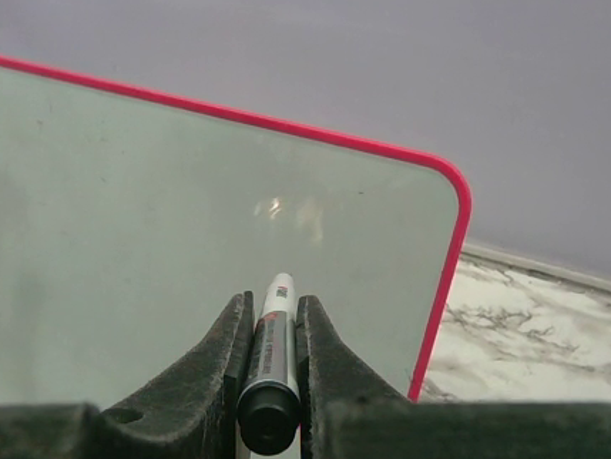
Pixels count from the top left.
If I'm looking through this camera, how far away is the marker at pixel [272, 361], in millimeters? Depth: 105 millimeters.
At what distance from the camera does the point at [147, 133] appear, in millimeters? Its depth is about 326 millimeters.
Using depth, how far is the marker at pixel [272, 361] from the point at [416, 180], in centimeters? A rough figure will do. roughly 19 centimeters
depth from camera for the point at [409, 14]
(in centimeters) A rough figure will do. That's 62 centimeters.
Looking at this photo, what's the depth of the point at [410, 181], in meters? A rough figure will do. Looks like 0.28 meters.
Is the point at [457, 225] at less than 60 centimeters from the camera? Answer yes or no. yes
